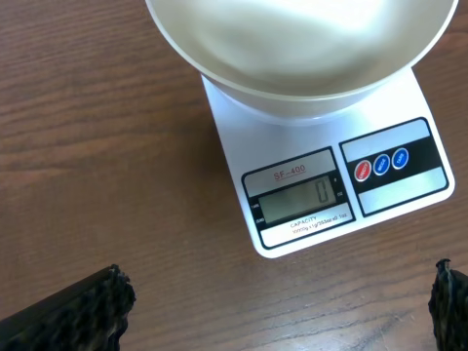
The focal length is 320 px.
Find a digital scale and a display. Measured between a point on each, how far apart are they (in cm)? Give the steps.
Digital scale: at (331, 175), depth ≈ 22.4 cm
Display: at (306, 196), depth ≈ 22.2 cm
Offset in the image plane ≈ 2.2 cm
Depth offset = 22.4 - 22.2 = 0.2 cm
Total distance = √(offset in the image plane² + depth offset²) = √(2.2² + 0.2²) = 2.2 cm
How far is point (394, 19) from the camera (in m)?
0.206
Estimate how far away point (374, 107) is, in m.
0.230
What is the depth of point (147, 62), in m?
0.259
